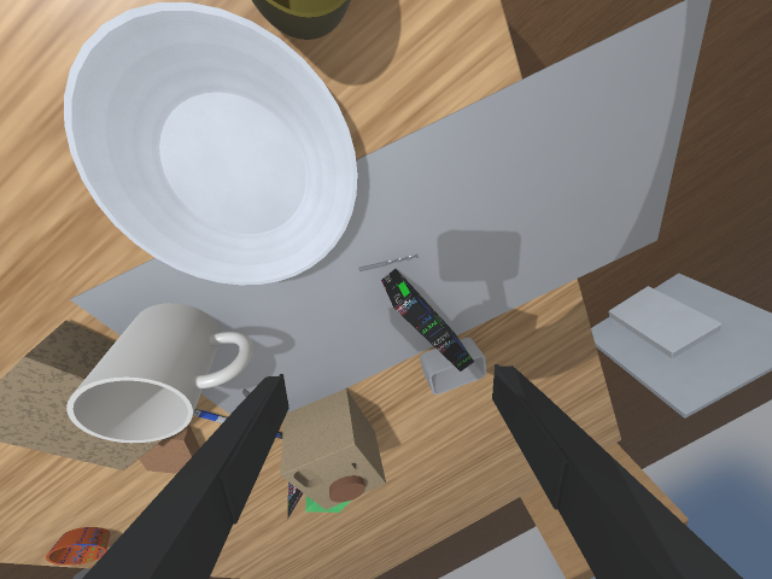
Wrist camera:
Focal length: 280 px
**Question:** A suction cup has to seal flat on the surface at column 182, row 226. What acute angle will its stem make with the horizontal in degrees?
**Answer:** 62°

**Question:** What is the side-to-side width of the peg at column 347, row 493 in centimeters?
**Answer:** 4.1 cm

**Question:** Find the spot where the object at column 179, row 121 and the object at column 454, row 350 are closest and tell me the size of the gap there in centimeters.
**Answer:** 6.5 cm

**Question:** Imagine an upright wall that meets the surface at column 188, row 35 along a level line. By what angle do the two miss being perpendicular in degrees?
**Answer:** 32°

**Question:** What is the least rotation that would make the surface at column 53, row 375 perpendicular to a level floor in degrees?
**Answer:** 88°

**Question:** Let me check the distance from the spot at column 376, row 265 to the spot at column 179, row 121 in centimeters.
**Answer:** 17.1 cm

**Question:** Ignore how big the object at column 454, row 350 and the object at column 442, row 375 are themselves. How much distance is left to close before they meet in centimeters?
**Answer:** 1.1 cm

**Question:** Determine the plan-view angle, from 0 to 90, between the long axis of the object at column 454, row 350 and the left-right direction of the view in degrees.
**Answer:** 52°

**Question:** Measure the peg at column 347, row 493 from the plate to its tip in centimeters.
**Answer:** 0.8 cm

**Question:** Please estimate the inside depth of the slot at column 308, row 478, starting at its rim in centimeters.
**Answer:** 0.8 cm

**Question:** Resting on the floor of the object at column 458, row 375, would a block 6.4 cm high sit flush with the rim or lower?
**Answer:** no

